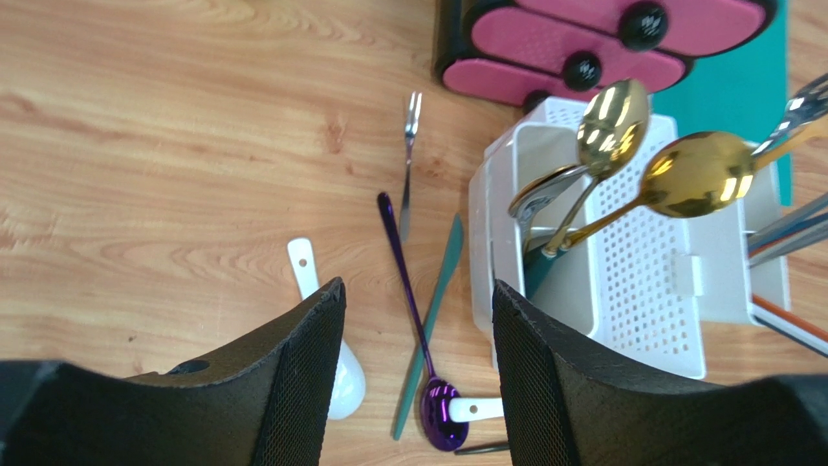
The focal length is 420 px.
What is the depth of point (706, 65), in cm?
47.7
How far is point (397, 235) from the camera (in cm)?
35.2
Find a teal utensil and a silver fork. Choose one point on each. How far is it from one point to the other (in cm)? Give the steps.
Teal utensil: at (455, 237), depth ≈ 36.8 cm
Silver fork: at (412, 120), depth ≈ 37.3 cm
Gap across the image ≈ 11.0 cm
Depth gap = 37.3 - 36.8 = 0.5 cm
Straight-line distance = √(gap across the image² + depth gap²) = √(11.0² + 0.5²) = 11.0 cm
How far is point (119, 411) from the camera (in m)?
0.04
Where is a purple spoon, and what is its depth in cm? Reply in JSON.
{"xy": [447, 432], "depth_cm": 32.5}
